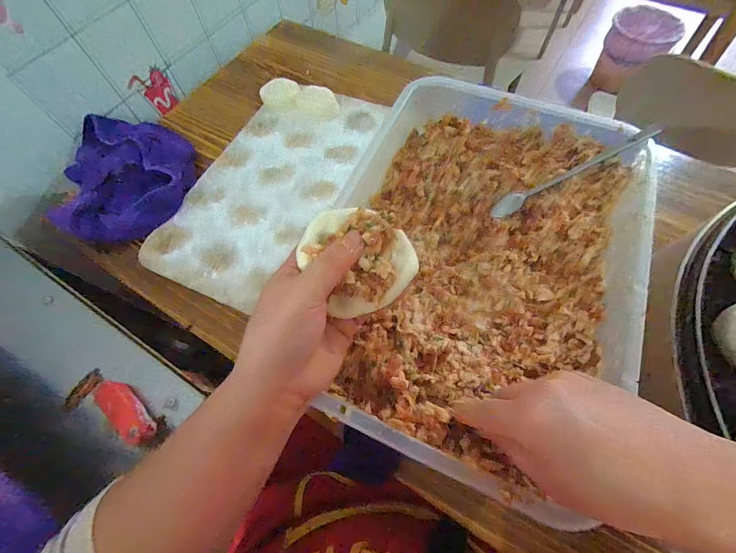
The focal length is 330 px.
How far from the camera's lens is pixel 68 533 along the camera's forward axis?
211mm

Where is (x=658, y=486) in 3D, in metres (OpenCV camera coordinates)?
(0.135, 0.097, 0.151)

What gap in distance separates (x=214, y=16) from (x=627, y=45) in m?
1.872

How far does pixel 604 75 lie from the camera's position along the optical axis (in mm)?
1653

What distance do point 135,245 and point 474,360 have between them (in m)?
0.466

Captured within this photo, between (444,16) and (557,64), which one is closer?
(444,16)

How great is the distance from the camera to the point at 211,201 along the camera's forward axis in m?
0.469

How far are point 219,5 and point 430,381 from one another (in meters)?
0.756

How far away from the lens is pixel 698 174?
0.491 m

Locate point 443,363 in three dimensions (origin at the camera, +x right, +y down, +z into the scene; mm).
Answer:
(65, 75, 281)

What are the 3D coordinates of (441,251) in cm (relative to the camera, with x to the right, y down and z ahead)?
(8.4, -2.8, 36.8)

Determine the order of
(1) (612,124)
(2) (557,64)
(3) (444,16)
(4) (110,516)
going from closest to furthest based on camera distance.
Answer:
(4) (110,516) → (1) (612,124) → (3) (444,16) → (2) (557,64)

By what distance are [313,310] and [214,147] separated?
0.488 meters

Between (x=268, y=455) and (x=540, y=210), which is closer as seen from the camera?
(x=268, y=455)

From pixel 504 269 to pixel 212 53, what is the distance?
27.09 inches

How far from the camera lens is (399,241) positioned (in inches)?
9.19

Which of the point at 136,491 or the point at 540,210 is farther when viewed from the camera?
the point at 540,210

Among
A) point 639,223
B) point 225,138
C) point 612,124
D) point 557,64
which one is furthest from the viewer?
point 557,64

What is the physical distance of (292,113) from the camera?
52.5 cm

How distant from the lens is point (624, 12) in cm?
149.1

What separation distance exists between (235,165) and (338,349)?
1.304ft

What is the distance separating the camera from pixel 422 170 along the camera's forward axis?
0.382 metres

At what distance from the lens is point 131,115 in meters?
0.570
